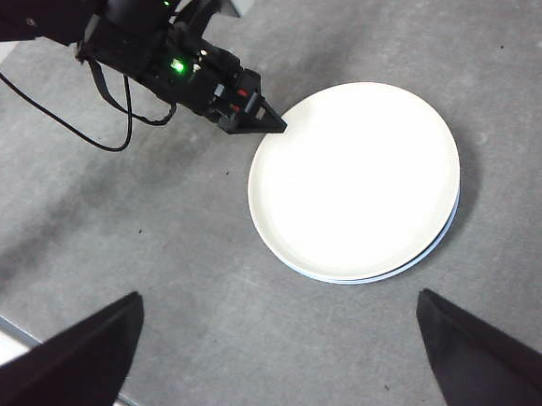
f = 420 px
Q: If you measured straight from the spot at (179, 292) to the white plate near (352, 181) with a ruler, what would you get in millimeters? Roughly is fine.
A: Around 214 mm
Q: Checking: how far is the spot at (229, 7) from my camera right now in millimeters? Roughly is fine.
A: Around 378 mm
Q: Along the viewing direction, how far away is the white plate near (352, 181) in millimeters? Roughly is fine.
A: Around 431 mm
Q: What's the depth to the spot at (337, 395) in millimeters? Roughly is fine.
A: Around 352 mm
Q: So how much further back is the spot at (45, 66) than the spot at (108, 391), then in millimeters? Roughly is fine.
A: Around 619 mm
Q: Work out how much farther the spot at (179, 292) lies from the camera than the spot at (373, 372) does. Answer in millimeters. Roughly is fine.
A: Around 90 mm
